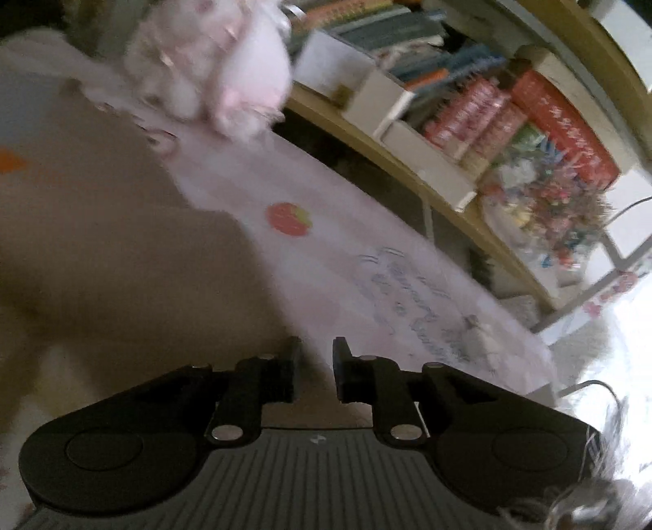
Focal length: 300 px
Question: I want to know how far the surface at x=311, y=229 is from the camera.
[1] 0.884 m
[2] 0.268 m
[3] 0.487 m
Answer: 2

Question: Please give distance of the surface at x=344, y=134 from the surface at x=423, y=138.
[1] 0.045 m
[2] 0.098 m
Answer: 2

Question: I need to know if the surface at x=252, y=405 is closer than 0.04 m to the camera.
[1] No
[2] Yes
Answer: 1

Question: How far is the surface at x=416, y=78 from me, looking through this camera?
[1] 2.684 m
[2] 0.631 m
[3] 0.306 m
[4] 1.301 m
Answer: 3

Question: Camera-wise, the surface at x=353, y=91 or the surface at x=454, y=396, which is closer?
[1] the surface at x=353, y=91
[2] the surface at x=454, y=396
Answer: 2

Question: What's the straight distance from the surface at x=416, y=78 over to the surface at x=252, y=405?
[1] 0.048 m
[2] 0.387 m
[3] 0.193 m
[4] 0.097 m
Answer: 2

